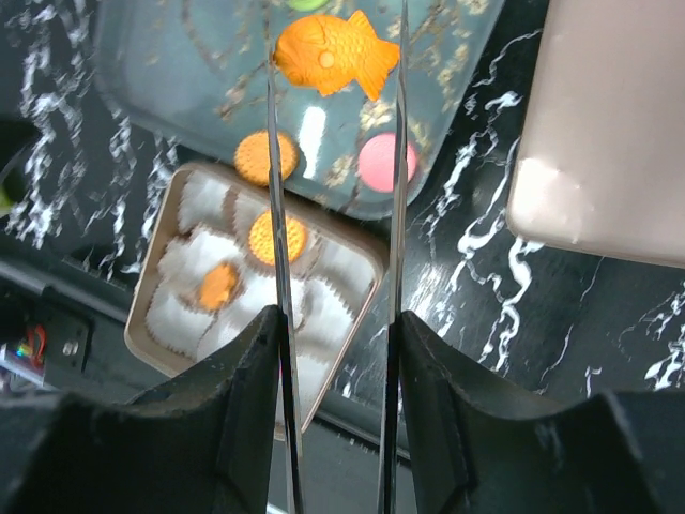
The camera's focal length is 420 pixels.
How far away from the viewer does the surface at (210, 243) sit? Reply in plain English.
It's roughly 14.5 inches from the lens.
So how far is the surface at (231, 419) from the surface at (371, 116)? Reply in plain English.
Around 11.4 inches.
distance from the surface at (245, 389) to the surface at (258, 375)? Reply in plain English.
Just about 0.5 inches.
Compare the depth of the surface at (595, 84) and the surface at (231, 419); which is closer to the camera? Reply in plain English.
The surface at (231, 419) sits closer.
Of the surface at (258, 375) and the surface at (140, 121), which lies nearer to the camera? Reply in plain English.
The surface at (258, 375), by the look of it.
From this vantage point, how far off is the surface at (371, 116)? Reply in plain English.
Its depth is about 12.9 inches.
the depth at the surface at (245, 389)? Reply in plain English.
Roughly 3.5 inches.
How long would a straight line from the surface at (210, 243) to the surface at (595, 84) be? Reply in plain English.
12.7 inches
